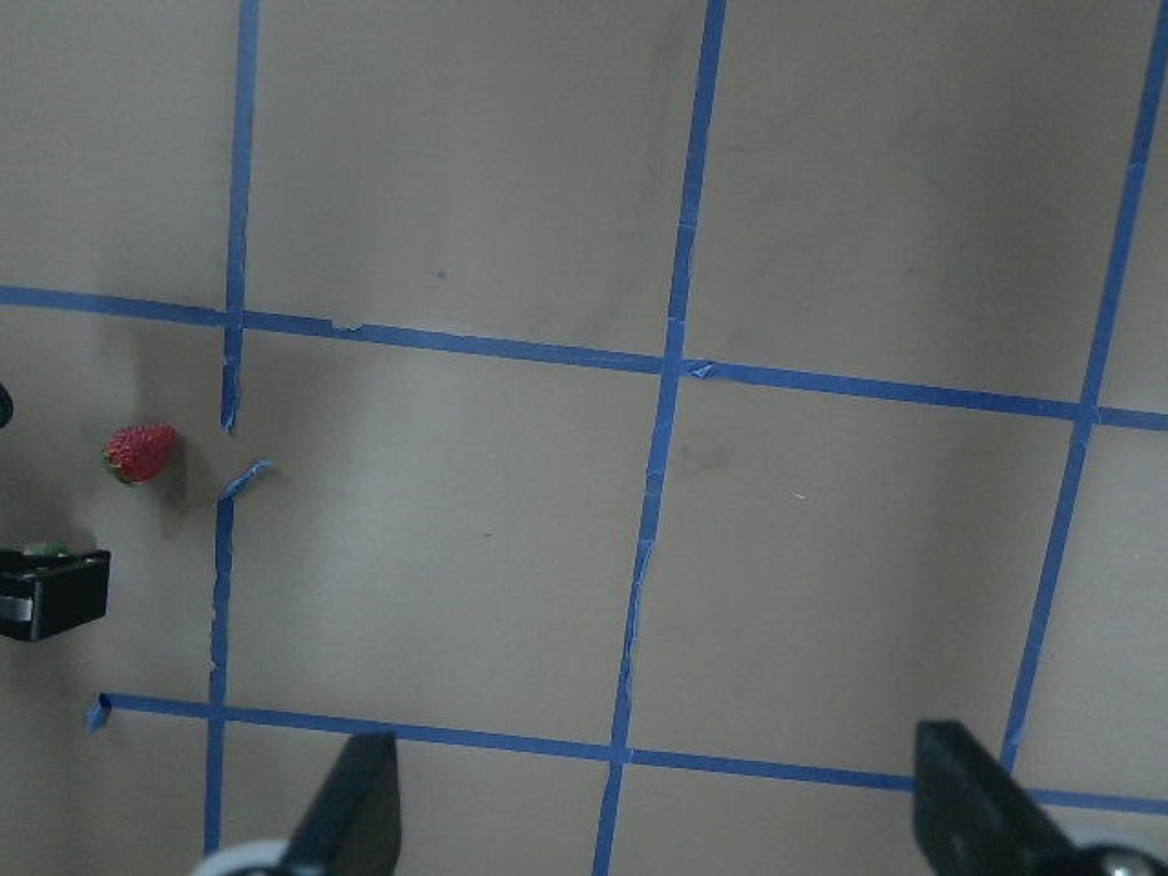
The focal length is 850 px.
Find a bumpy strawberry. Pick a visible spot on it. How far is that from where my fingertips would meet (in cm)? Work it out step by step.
Where the fingertips would meet: at (651, 745), depth ≈ 16.0 cm
Bumpy strawberry: at (135, 455), depth ≈ 45.7 cm
Ahead = object depth − fingertip depth = 45.7 − 16.0 = 29.7 cm
Right of the fingertips ≈ -25.5 cm
Down from the fingertips ≈ -5.0 cm
Distance = √(ahead² + right² + down²) = √(29.7² + (-25.5)² + (-5.0)²) = 39.5 cm
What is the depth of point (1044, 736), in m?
0.51
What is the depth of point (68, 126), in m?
0.45
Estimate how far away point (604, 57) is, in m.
0.44
